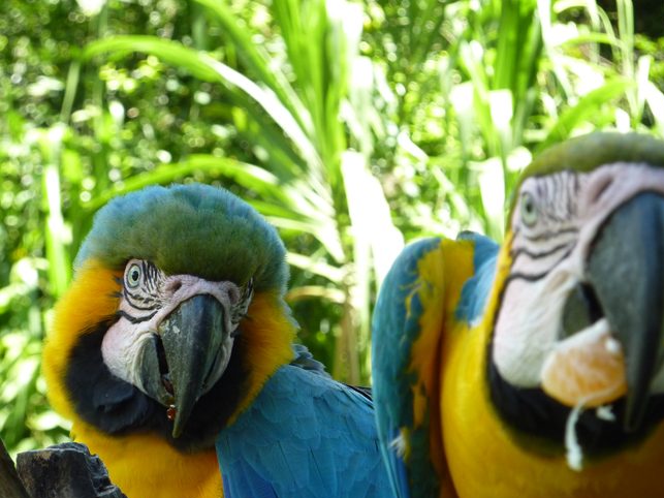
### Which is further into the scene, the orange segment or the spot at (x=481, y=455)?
The spot at (x=481, y=455)

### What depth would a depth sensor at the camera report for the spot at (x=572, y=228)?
About 31.3 cm

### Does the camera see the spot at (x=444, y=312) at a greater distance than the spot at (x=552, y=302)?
Yes

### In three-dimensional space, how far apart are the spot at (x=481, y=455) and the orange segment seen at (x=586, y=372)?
About 6.7 cm

